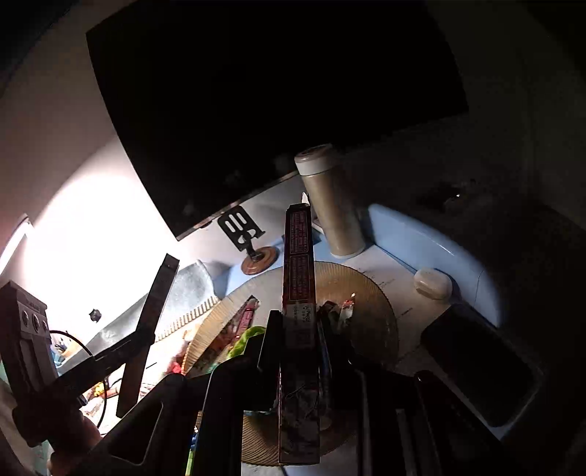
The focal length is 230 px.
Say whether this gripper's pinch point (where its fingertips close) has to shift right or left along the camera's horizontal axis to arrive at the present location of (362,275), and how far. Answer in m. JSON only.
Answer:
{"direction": "right", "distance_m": 0.081}

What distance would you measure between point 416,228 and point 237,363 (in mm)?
297

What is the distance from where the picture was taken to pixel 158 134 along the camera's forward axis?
281 mm

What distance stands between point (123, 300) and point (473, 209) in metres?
1.055

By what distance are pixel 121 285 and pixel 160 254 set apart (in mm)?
148

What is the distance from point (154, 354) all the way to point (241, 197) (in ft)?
1.279

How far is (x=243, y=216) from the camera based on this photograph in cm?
48.2

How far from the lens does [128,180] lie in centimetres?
37.8

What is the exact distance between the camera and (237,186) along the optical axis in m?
0.376

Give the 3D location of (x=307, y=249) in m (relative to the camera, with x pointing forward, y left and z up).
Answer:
(0.140, -0.007, 0.006)

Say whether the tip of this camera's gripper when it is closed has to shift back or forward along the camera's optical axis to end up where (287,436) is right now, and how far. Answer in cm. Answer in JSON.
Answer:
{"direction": "back", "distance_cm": 5.1}

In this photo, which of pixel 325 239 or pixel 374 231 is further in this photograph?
pixel 325 239

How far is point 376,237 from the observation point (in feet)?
1.319

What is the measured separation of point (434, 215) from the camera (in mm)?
588

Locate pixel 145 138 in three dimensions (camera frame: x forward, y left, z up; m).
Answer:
(0.275, 0.251, 0.202)

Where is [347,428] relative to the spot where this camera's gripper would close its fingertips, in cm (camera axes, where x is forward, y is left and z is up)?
(0.2, -3.7, -8.9)

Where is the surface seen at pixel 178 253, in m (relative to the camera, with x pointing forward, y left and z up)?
(0.488, 0.280, 0.015)

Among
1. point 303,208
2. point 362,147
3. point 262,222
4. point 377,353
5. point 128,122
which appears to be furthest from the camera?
point 262,222

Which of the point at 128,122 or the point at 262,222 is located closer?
the point at 128,122

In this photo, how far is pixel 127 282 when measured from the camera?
45.6 centimetres

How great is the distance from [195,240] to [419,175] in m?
0.710

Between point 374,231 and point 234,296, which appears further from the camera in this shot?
point 374,231

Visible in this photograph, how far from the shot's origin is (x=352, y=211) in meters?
0.373

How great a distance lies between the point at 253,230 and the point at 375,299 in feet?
1.067

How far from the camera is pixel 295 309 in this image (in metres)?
0.122

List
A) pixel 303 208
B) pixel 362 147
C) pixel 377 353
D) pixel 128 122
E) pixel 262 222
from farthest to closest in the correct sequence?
pixel 262 222, pixel 362 147, pixel 128 122, pixel 377 353, pixel 303 208

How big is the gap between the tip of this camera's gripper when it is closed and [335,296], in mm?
167
